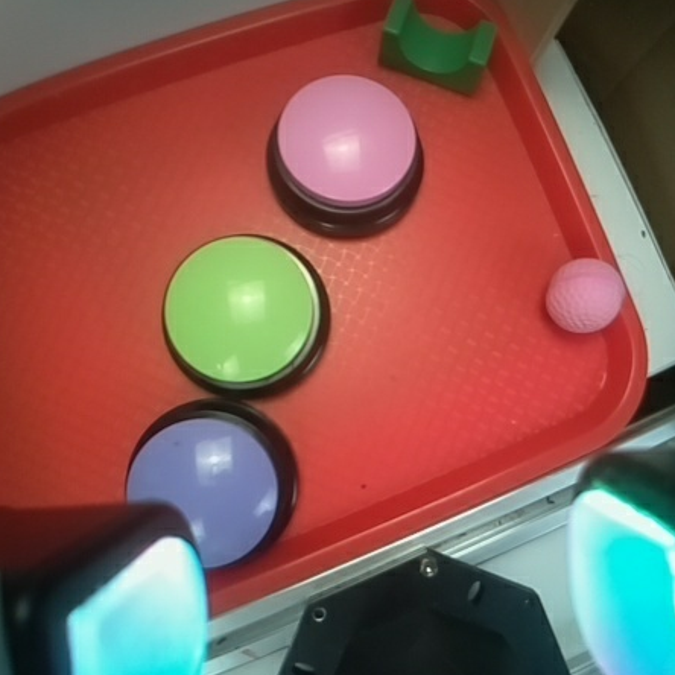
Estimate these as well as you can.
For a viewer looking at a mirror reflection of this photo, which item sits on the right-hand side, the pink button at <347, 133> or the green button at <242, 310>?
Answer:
the green button
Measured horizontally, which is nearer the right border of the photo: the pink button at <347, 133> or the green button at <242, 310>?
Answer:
the pink button
